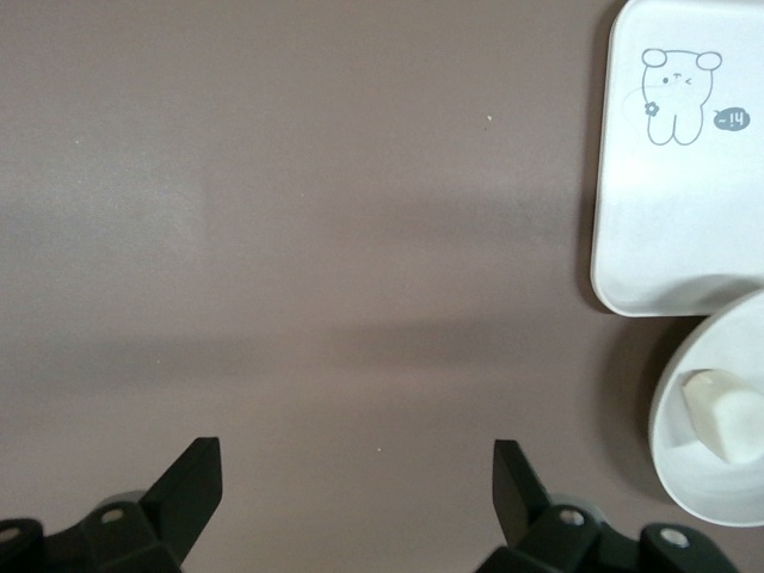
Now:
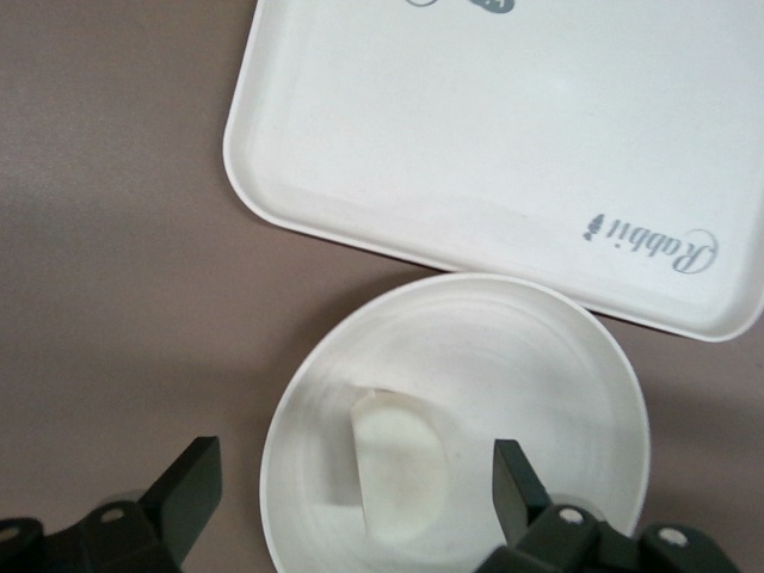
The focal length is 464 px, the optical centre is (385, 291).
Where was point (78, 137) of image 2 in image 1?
[501, 293]
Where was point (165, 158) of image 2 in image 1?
[549, 290]
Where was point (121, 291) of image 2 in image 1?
[537, 374]
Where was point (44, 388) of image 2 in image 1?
[505, 438]
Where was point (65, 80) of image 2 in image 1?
[490, 262]
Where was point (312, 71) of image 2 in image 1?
[626, 211]
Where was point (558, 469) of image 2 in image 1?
out of view
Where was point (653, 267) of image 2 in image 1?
out of view
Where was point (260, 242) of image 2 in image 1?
[609, 324]
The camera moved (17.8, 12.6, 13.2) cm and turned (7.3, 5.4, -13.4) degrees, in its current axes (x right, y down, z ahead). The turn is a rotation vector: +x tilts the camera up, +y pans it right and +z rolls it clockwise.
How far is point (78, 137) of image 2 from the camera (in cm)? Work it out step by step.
Same point in image 1: (501, 293)
Lens distortion: small
Without the rotation = (501, 293) rotated by (-7.3, -5.4, 13.4) degrees = (446, 373)
Disparity in x = 446 − 78 = 368 px
Pixels from centre = 446 − 385 = 61 px
Depth = (focal length × move right − pixels from centre × move ahead) ÷ disparity = (464 × 17.8 − 61 × 13.2) ÷ 368 = (8259.2 − 805.2) ÷ 368 = 7454 ÷ 368 = 20.3 cm
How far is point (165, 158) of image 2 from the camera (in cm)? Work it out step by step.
Same point in image 1: (549, 290)
Lens distortion: small
Without the rotation = (549, 290) rotated by (-7.3, -5.4, 13.4) degrees = (492, 381)
Disparity in x = 492 − 165 = 327 px
Pixels from centre = 492 − 385 = 107 px
Depth = (focal length × move right − pixels from centre × move ahead) ÷ disparity = (464 × 17.8 − 107 × 13.2) ÷ 327 = (8259.2 − 1412.4) ÷ 327 = 6846.8 ÷ 327 = 20.9 cm
